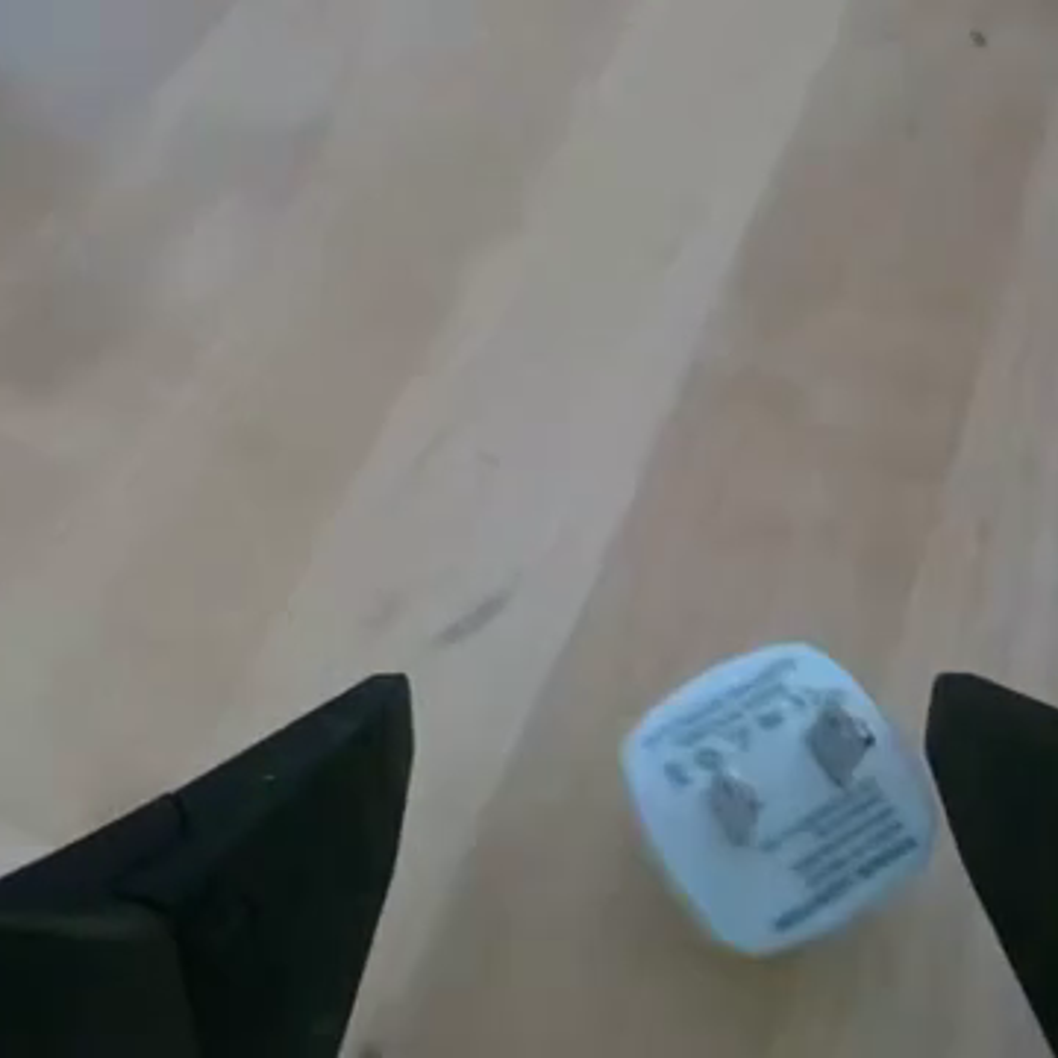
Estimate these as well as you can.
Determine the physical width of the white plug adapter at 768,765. 2.7cm
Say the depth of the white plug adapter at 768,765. 9.7cm
